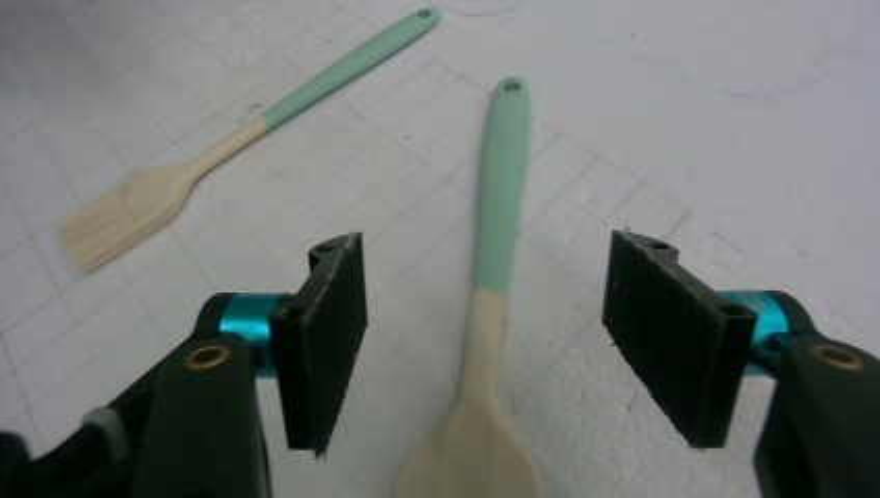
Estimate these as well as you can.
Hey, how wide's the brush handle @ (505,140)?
1.3 cm.
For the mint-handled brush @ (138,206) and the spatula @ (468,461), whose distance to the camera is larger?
The mint-handled brush.
